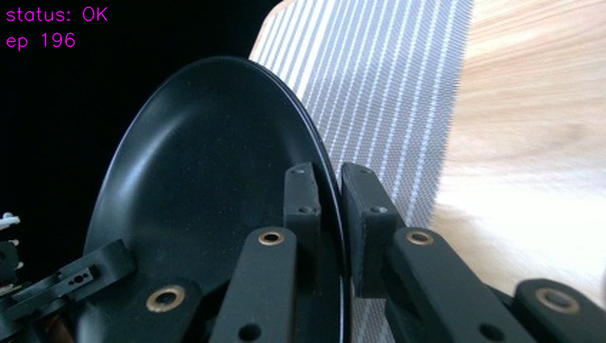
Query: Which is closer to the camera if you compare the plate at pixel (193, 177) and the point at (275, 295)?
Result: Closer: the point at (275, 295)
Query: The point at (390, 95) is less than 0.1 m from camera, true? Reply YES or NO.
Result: NO
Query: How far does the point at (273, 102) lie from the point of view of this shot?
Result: It's about 0.140 m away.
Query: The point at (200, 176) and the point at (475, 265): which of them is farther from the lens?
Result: I think the point at (200, 176).
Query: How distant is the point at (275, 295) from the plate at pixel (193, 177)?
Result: About 0.147 m.
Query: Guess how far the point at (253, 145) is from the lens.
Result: Somewhere near 0.157 m.
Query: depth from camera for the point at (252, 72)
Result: I'd say 0.152 m.
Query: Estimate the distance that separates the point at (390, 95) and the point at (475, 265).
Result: My estimate is 0.126 m.
